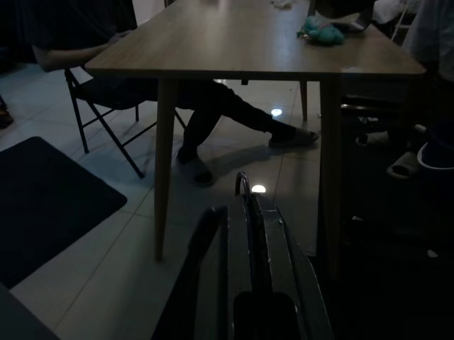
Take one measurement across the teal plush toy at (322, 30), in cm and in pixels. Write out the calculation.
Actual span ≈ 10.1 cm
Opposite edges: (303, 25), (344, 37)
Apparent span = sqrt((344 - 303)^2 + (37 - 25)^2) = 43 px
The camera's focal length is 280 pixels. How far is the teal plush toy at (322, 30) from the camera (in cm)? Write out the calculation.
Depth = focal length * actual span / apparent span = 280 * 10.1 / 43 = 65.8 cm
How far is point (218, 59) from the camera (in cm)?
63.0
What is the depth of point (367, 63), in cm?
56.0
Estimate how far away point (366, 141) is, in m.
1.441
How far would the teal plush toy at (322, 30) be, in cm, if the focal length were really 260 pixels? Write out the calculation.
Depth = focal length * actual span / apparent span = 260 * 10.1 / 43 = 61.1 cm
